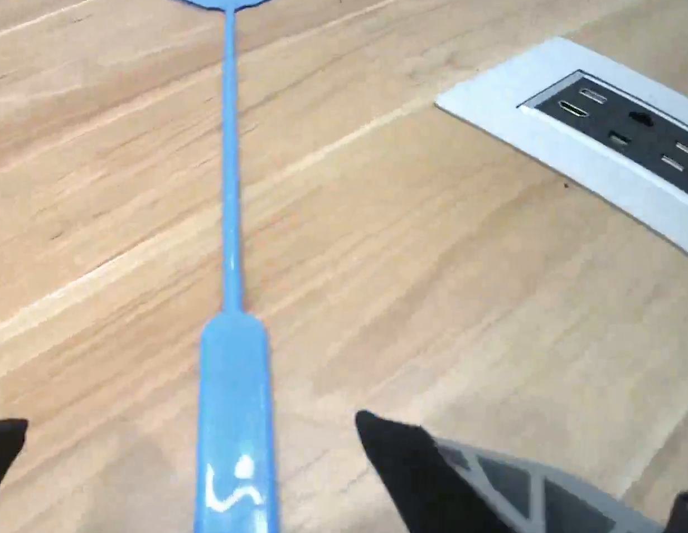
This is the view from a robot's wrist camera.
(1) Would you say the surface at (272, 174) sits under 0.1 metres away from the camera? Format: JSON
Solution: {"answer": false}
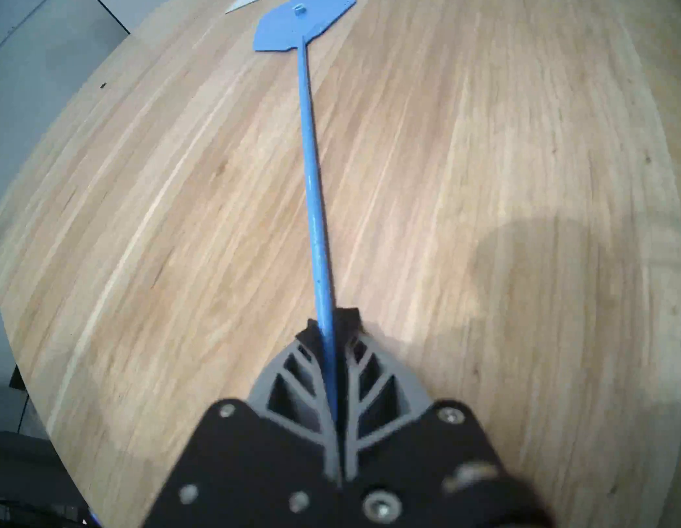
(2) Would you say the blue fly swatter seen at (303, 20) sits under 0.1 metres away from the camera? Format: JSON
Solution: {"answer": false}
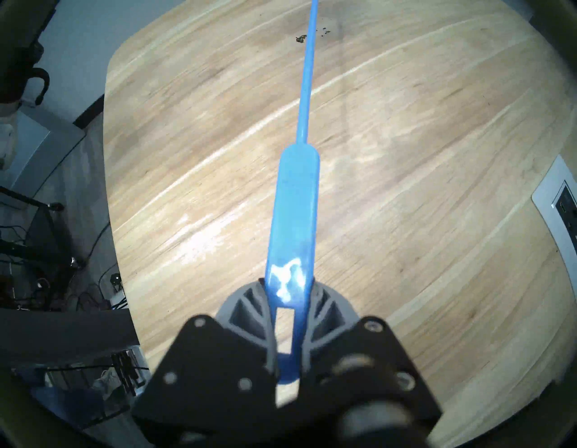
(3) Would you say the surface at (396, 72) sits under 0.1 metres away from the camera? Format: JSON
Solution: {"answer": false}
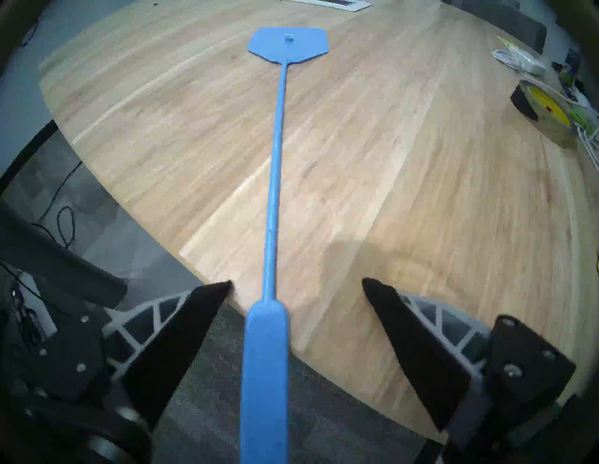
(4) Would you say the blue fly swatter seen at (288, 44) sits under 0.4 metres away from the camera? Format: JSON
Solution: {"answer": true}
